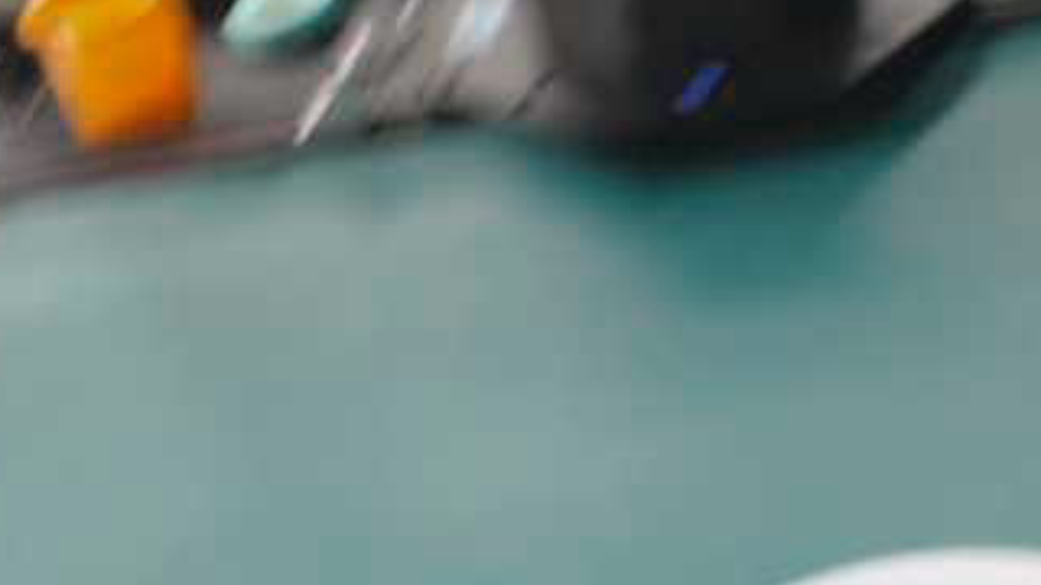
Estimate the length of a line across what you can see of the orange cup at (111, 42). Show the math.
Real size ≈ 6.1 cm
Edge pixels: (38, 57), (194, 27)
Apparent size = √((194 - 38)² + (57 - 27)²) = 159 px
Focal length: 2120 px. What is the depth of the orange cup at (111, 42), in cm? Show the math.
Depth = focal length · real size / apparent size = 2120 · 6.1 / 159 = 81.3 cm
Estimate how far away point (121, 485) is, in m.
0.656
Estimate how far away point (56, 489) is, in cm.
66.3
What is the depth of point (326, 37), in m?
0.852
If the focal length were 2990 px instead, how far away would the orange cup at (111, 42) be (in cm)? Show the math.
Depth = focal length · real size / apparent size = 2990 · 6.1 / 159 = 114.7 cm
